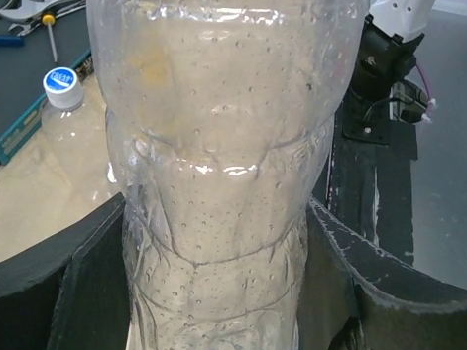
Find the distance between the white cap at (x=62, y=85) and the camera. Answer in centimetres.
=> 37.8 centimetres.
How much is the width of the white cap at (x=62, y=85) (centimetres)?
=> 3.0 centimetres.
